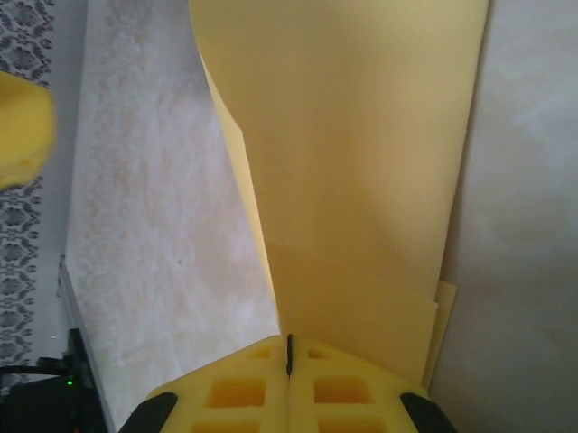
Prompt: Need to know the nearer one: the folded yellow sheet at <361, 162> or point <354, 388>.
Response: point <354, 388>

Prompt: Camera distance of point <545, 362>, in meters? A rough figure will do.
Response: 0.06 meters

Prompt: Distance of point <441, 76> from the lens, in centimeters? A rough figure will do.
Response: 8 centimeters

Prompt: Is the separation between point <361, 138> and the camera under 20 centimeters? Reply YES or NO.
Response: YES

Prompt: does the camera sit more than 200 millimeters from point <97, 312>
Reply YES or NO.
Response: YES

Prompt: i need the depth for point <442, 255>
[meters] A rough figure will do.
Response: 0.08 meters

